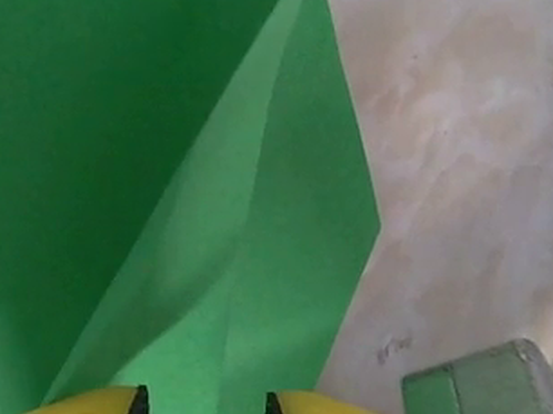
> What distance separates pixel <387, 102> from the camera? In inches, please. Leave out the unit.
6.7
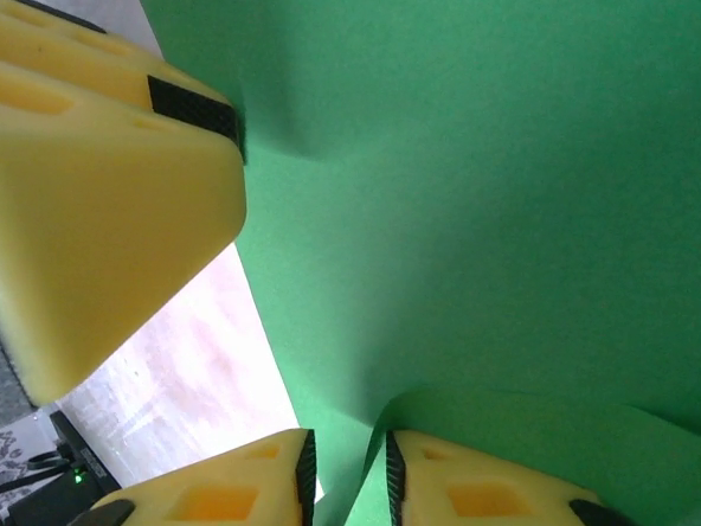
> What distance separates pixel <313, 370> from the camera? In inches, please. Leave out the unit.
4.1
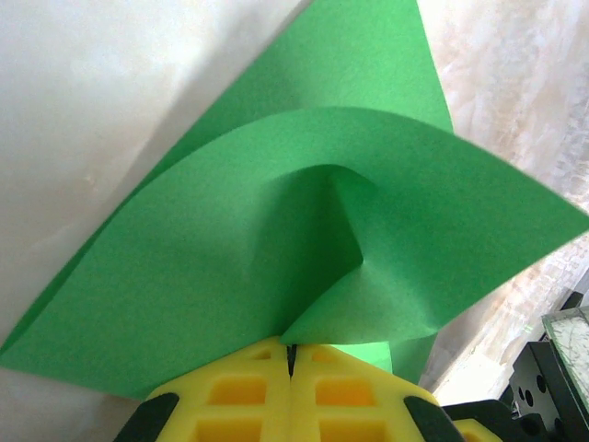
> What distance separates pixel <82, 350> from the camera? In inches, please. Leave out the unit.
2.3
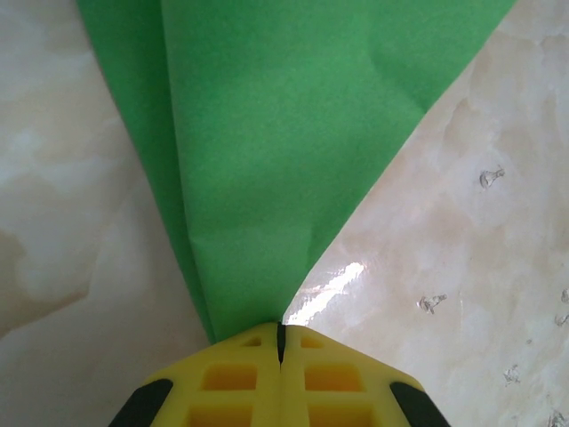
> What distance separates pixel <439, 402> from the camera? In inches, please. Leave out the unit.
4.8
